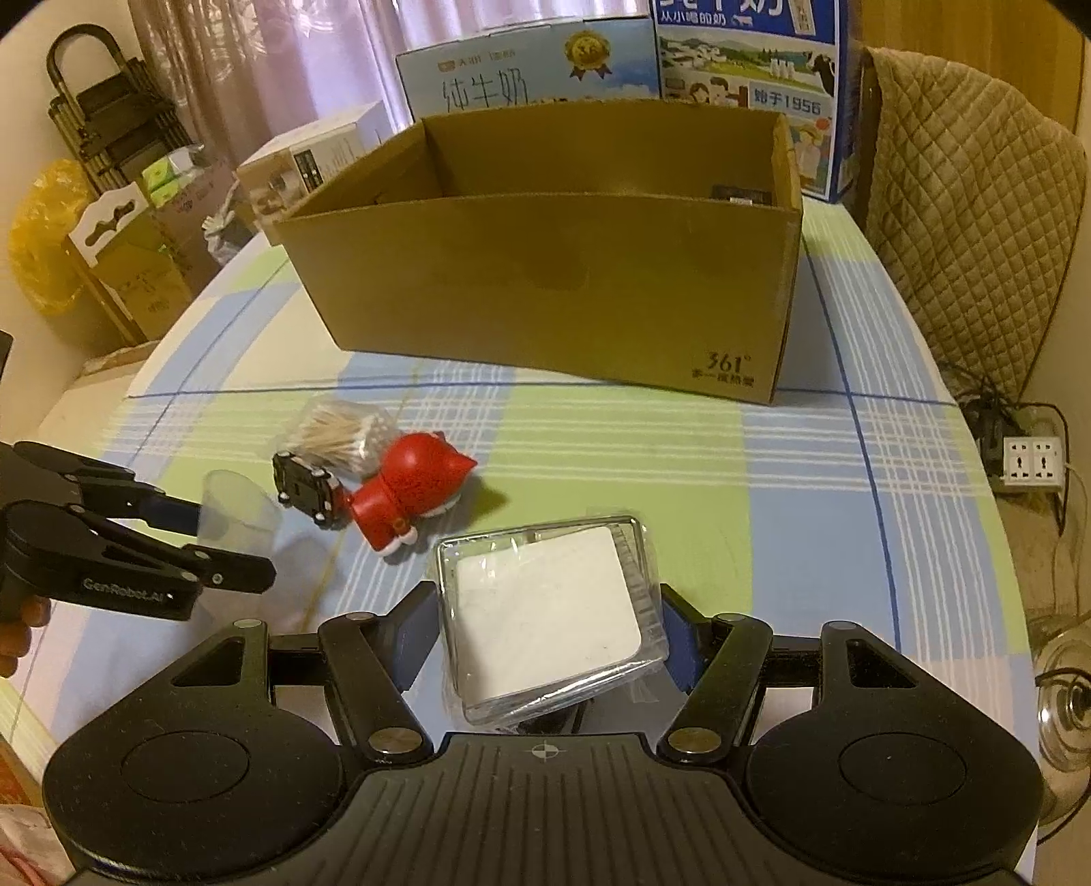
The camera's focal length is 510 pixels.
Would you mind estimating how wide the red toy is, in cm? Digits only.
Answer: 3.8
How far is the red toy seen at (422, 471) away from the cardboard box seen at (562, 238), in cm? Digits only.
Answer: 13.6
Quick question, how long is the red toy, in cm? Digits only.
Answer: 6.5
